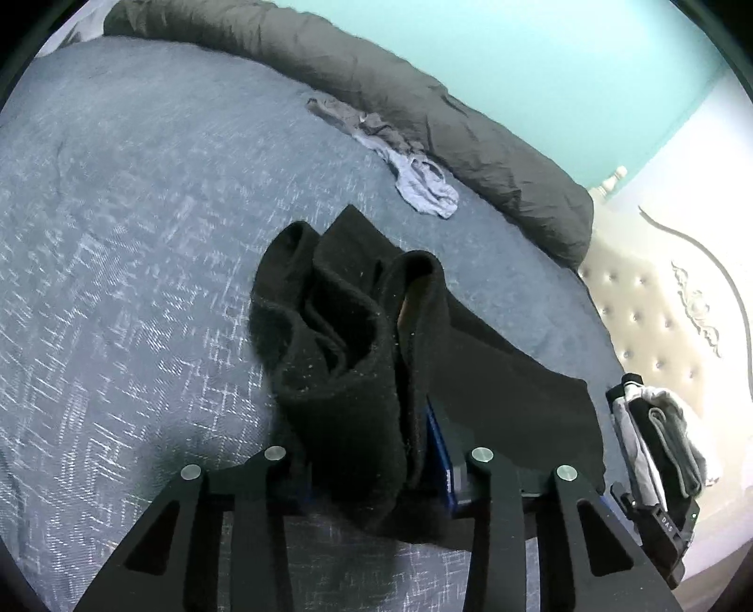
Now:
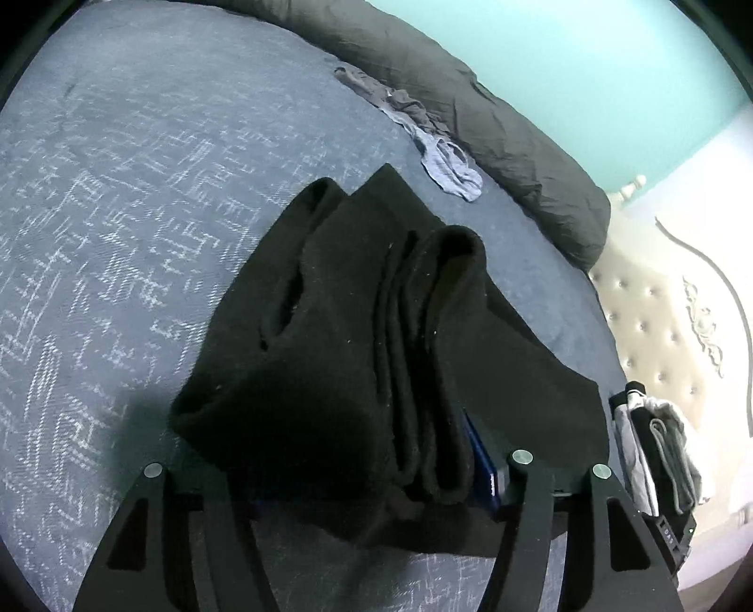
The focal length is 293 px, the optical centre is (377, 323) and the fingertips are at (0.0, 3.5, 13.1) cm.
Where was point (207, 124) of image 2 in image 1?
[189, 180]
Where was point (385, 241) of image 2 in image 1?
[357, 270]
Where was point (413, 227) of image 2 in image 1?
[378, 256]
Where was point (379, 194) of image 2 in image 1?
[348, 228]
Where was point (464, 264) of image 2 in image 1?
[425, 284]
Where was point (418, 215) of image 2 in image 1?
[380, 245]
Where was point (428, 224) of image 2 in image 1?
[390, 253]
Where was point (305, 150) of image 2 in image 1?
[279, 195]
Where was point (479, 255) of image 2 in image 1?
[438, 275]
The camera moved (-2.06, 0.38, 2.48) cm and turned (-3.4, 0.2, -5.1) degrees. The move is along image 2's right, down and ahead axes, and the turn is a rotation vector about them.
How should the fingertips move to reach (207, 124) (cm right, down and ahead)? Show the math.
In image 1: (189, 180)
Lens distortion: too large to triangulate
Depth ≈ 15.0 cm
Right of the camera ≈ -12.5 cm
Down from the camera ≈ -14.5 cm
Offset = (right, down, depth) − fingertips = (-12.5, -14.5, 15.0) − (0.0, 3.5, 13.1) = (-12.5, -18.0, 1.9) cm
Is that point where the fingertips would close? no
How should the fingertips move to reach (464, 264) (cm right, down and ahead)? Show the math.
In image 1: (425, 284)
Lens distortion: too large to triangulate
Depth ≈ 13.7 cm
Right of the camera ≈ 4.3 cm
Down from the camera ≈ -2.9 cm
Offset = (right, down, depth) − fingertips = (4.3, -2.9, 13.7) − (0.0, 3.5, 13.1) = (4.3, -6.4, 0.6) cm
Is that point where the fingertips would close? no
